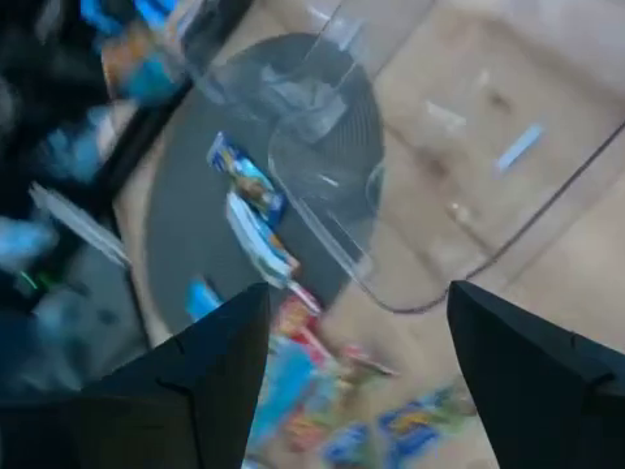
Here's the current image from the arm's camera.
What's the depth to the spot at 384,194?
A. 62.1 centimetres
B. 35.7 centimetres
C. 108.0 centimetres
B
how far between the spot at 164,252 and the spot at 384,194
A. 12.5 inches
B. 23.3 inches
A
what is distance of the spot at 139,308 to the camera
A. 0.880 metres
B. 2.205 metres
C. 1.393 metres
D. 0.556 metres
D
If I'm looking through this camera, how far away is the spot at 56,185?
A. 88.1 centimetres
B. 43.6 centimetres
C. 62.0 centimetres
C
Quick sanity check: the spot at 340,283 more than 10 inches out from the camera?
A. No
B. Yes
B
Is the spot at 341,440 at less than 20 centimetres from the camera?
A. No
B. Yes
A
